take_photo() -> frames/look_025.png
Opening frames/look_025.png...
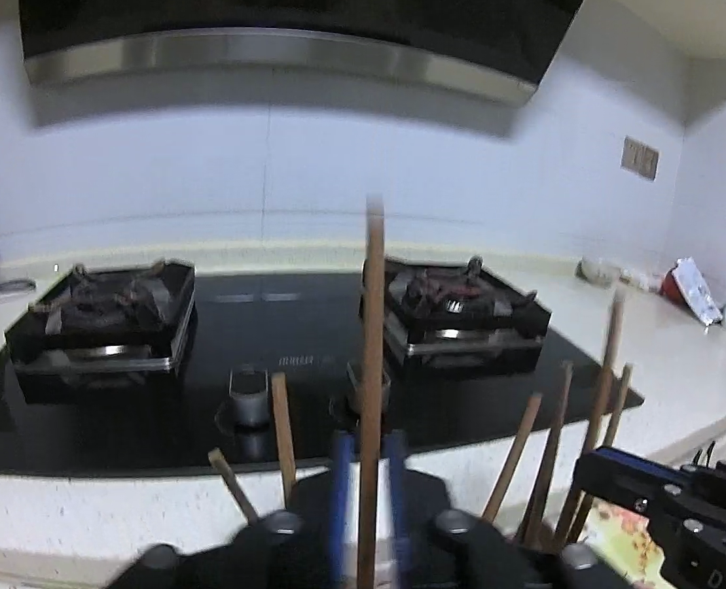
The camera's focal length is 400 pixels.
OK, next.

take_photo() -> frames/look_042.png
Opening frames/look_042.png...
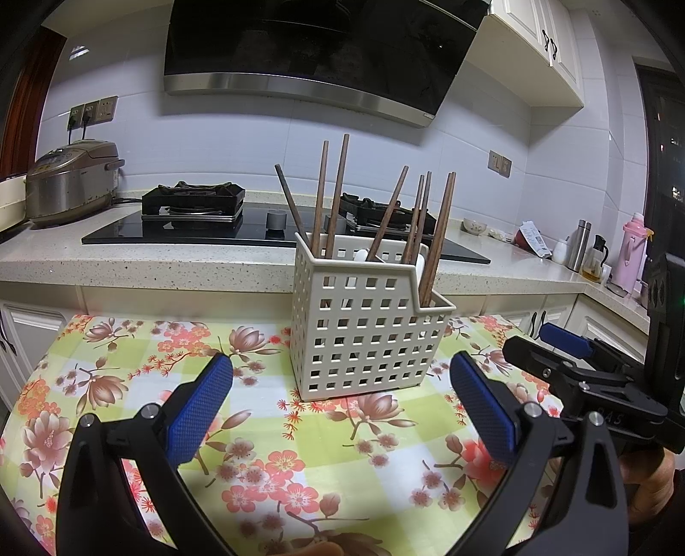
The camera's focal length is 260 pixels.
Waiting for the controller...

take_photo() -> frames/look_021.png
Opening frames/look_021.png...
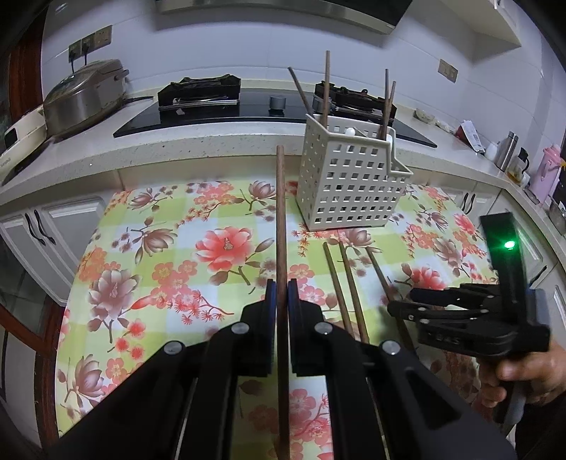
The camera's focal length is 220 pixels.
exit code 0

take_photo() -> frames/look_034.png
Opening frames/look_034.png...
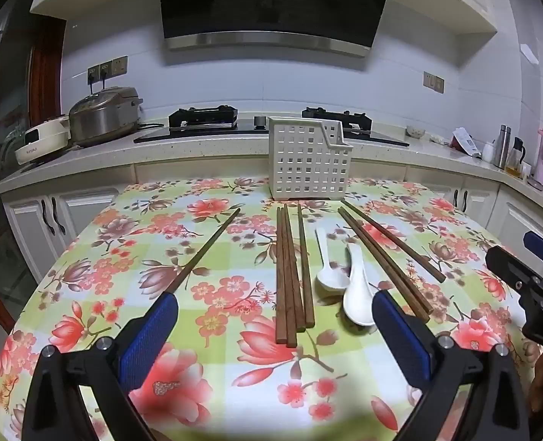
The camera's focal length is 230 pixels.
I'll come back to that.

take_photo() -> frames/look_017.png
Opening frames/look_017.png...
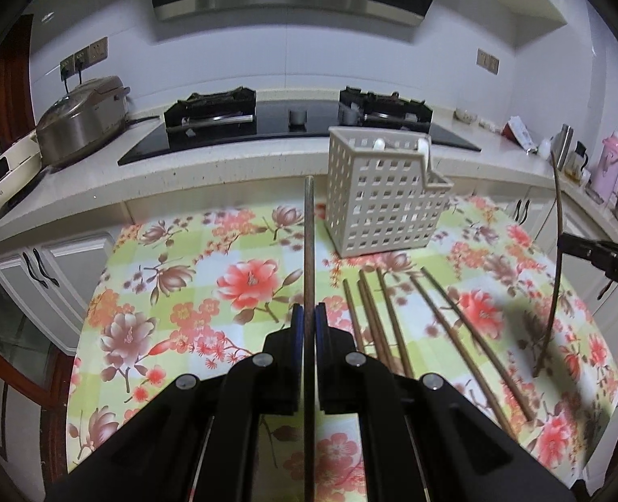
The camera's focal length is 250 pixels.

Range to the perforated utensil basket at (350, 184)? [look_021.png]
~0.259 metres
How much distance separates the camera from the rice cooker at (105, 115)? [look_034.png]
~0.611 metres
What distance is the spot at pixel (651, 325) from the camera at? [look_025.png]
~0.690 metres
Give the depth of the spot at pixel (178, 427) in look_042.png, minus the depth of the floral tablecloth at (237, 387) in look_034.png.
-0.074 metres
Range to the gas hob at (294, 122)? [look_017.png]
~0.412 metres
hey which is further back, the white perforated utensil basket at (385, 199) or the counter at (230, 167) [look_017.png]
the counter
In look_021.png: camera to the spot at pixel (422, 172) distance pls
~0.460 metres
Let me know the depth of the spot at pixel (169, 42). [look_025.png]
~0.477 metres
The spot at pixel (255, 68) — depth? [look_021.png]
~0.679 metres
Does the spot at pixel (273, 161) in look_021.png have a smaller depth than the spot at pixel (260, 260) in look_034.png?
nope
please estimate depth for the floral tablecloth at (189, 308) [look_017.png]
~0.251 metres
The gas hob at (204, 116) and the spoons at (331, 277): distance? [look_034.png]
~0.640 metres
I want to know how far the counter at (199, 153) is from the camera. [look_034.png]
~0.492 metres
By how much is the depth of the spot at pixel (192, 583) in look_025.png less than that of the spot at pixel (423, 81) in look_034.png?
0.887 metres
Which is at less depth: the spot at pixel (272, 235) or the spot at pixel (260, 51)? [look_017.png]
the spot at pixel (272, 235)
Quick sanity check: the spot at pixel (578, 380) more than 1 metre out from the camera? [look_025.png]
nope
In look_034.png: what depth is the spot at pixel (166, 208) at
~0.395 metres
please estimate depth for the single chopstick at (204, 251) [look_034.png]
~0.284 metres
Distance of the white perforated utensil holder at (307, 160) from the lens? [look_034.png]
~0.399 metres
